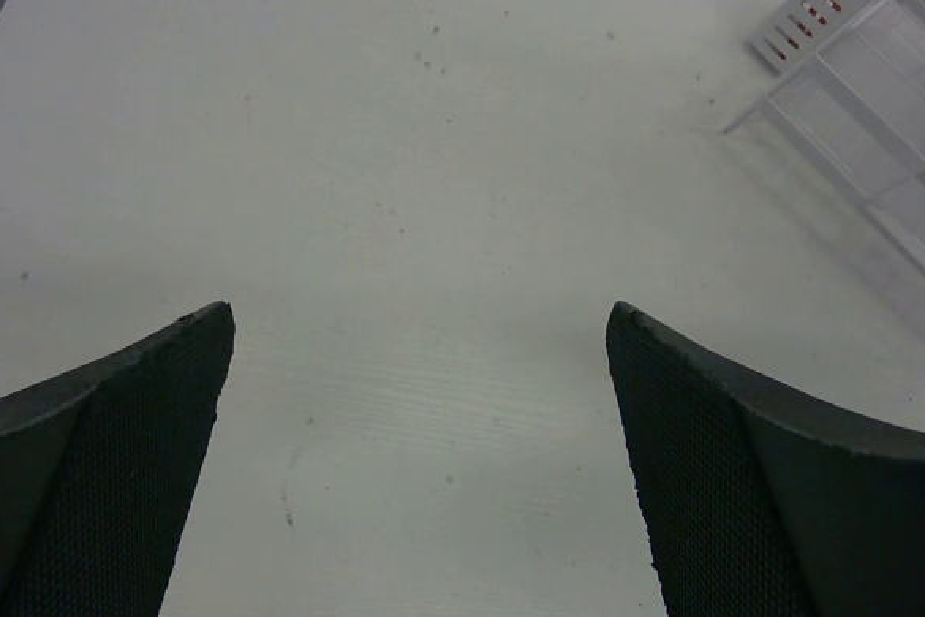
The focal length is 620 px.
Q1. In this image, is the dish rack seen at column 884, row 124 less than 90 cm from the tips of the fingers?
A1. Yep.

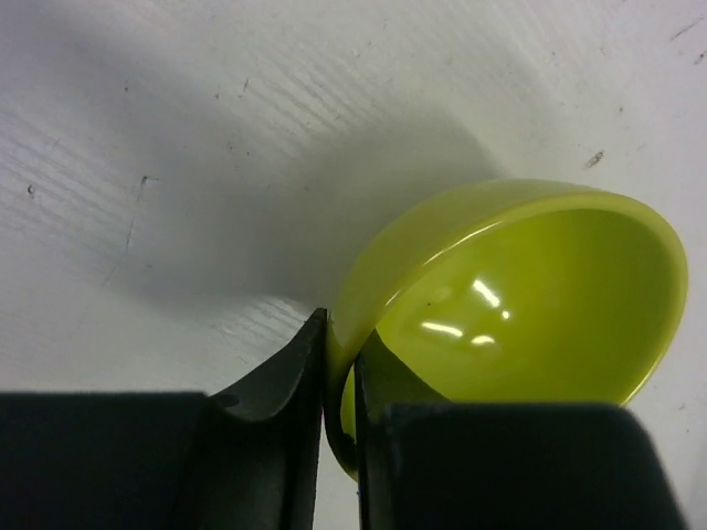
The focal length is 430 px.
Q2. In this image, is the lime green bowl seen at column 516, row 292 less than 3 cm from the tips of the fingers?
A2. Nope.

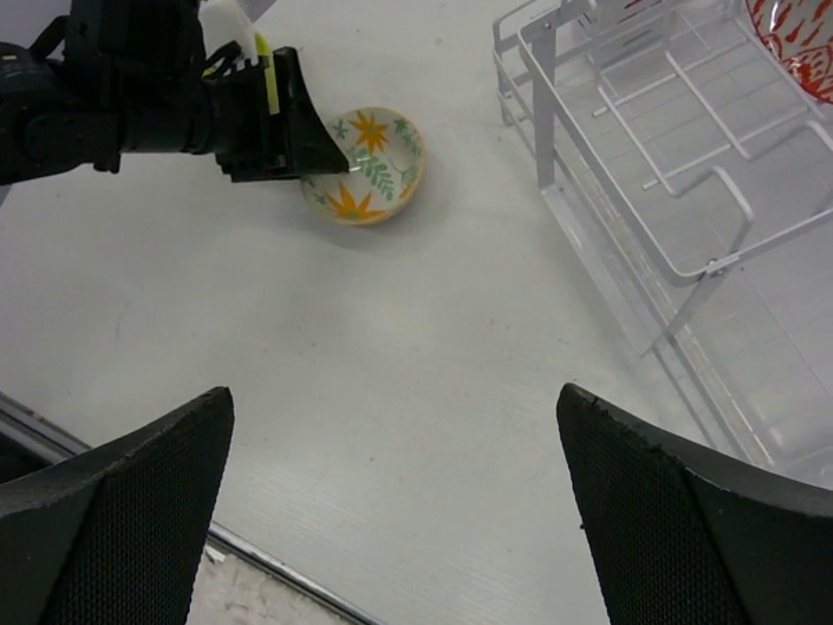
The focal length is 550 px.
Q3. In this image, is the white floral bowl seen at column 381, row 143 less than 70 cm from the tips of the fingers?
A3. Yep.

